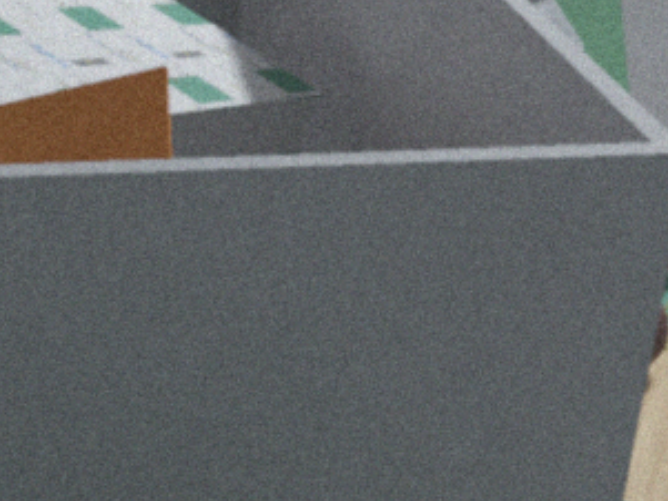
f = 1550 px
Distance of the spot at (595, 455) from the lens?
Approx. 0.436 meters

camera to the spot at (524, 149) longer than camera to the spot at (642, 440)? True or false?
False

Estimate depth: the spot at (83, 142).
Approx. 0.480 meters

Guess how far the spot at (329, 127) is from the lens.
Approx. 0.751 meters

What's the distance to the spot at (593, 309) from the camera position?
Approx. 0.414 meters

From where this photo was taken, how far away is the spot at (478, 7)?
Approx. 0.531 meters

